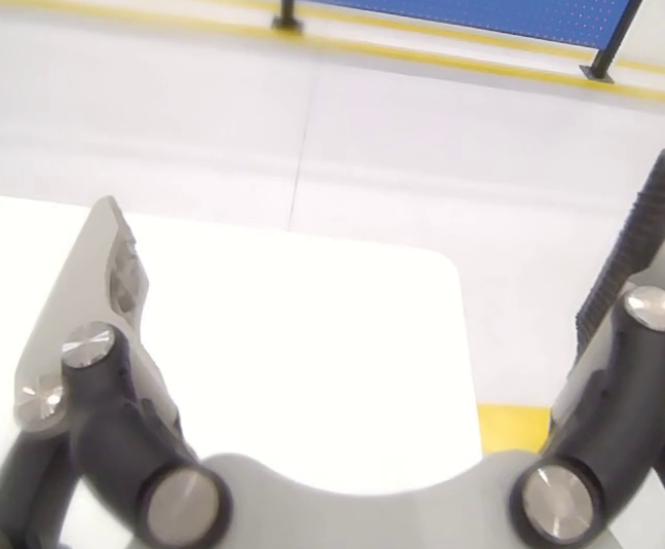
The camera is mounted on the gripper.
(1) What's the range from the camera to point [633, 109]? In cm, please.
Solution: 185.5 cm
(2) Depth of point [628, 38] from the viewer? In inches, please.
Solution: 76.0 in
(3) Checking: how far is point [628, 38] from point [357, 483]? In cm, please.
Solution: 235.1 cm
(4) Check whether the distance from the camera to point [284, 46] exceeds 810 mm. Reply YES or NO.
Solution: YES
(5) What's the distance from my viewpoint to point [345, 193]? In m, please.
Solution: 1.421 m
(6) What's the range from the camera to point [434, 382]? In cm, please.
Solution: 41.2 cm
